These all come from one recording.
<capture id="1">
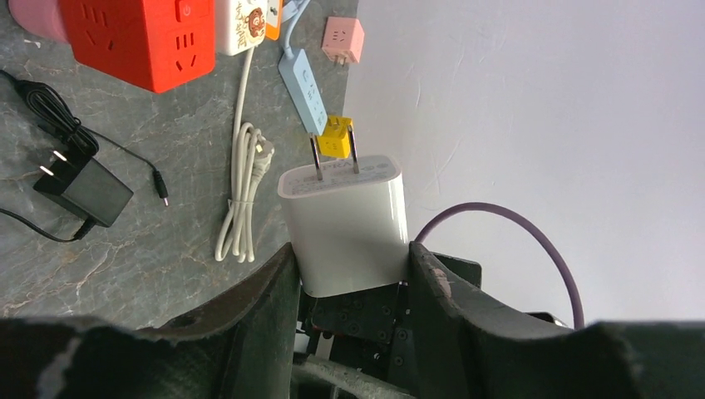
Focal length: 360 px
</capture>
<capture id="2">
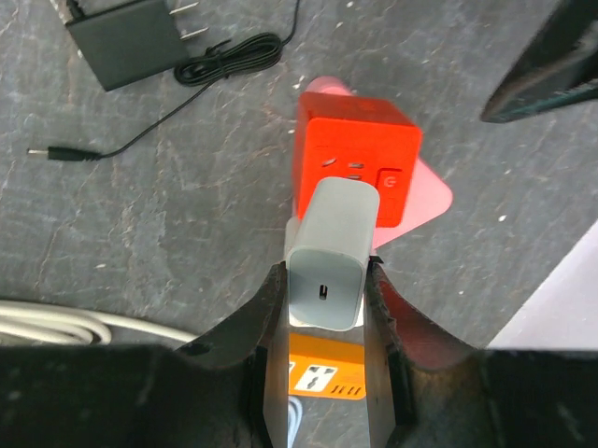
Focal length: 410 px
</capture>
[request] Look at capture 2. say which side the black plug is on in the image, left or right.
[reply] left
